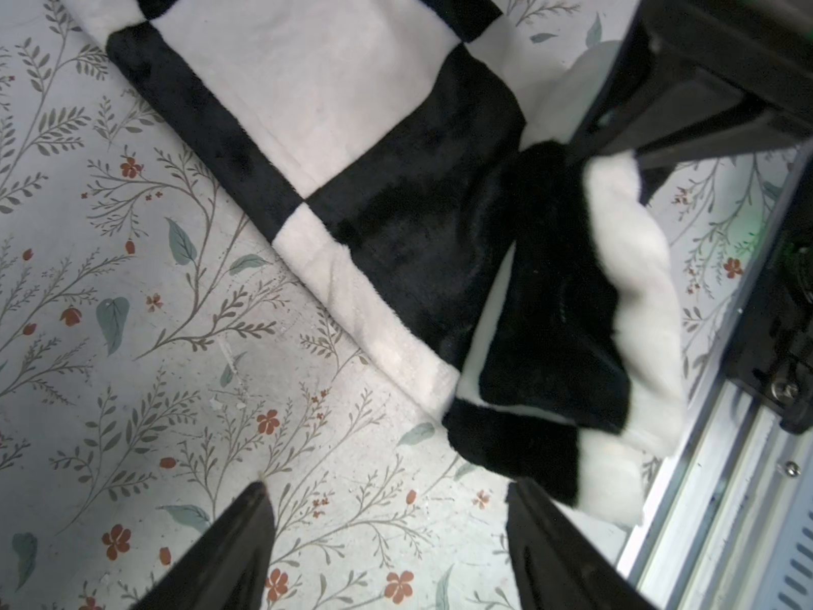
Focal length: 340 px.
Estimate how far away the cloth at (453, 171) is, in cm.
23.8
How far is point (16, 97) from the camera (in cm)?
22.5
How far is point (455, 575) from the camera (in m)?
0.21
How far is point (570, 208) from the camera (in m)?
0.16
